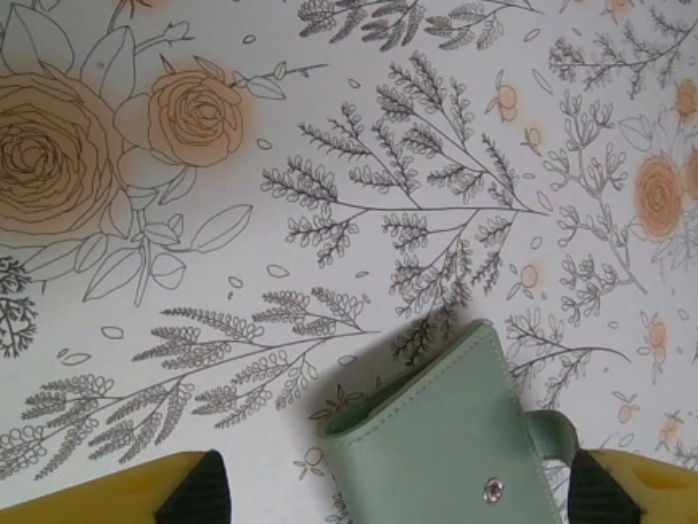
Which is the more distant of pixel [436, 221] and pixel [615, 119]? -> Probably pixel [615, 119].
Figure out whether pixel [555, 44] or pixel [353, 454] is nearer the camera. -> It's pixel [353, 454].
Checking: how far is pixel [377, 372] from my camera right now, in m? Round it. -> 0.20 m from the camera.
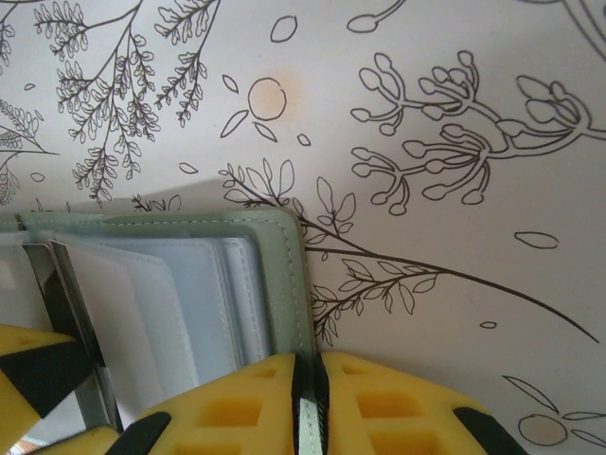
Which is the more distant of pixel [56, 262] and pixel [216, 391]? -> Probably pixel [56, 262].
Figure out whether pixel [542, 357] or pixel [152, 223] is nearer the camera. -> It's pixel [542, 357].
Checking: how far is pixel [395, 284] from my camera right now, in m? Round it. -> 0.08 m from the camera.
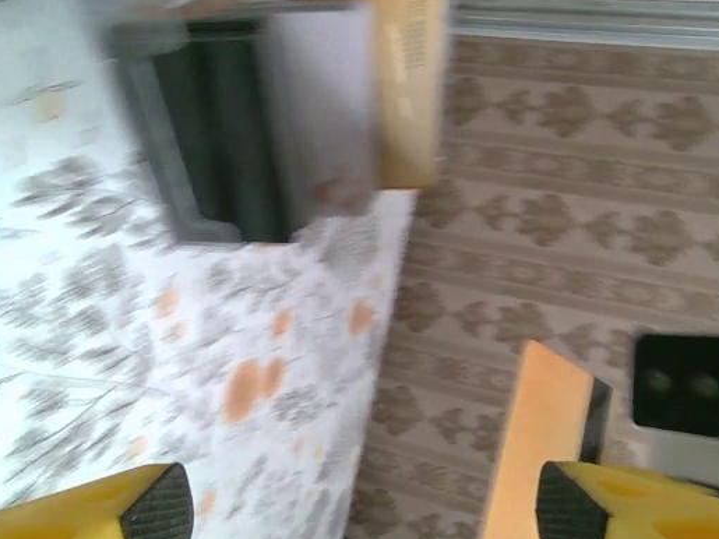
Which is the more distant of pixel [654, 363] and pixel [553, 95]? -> Probably pixel [553, 95].
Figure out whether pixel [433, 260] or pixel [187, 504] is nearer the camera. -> It's pixel [187, 504].
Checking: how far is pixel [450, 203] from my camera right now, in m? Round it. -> 0.73 m from the camera.
